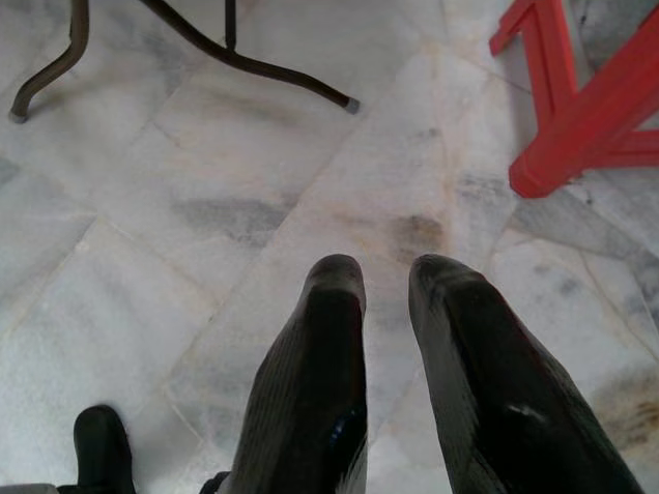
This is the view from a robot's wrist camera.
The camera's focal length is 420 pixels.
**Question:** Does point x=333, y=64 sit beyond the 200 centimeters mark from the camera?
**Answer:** nope

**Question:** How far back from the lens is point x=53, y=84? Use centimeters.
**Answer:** Point x=53, y=84 sits about 84.1 centimeters away.

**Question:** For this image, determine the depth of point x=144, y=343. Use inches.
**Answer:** About 27.2 inches from the camera.

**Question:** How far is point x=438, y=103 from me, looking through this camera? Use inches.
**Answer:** I'd estimate 32.0 inches.

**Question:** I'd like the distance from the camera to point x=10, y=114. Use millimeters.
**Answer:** Point x=10, y=114 sits about 805 millimeters away.

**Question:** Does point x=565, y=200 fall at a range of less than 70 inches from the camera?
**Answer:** yep

